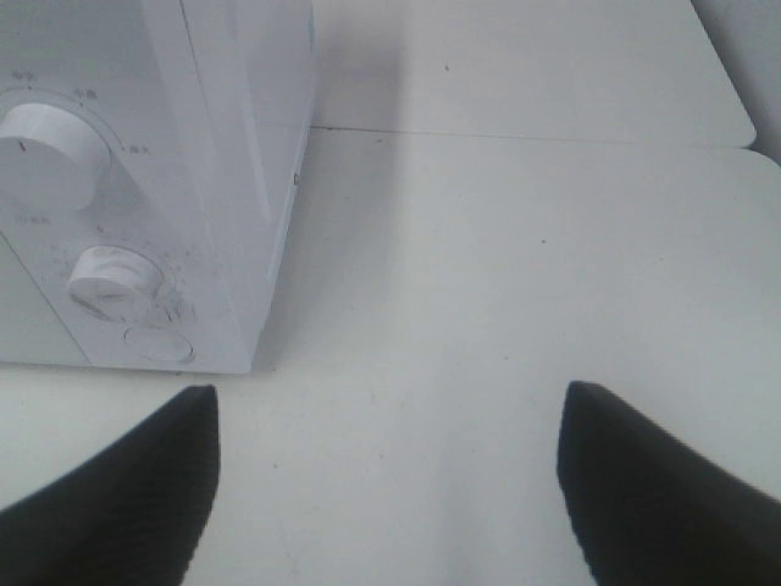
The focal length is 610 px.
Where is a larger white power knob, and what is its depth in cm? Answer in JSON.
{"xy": [55, 159], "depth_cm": 21.2}
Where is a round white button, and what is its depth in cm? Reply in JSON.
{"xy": [115, 283], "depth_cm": 26.5}
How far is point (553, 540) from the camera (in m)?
0.320
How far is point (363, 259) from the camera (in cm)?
44.0
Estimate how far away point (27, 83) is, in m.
0.210
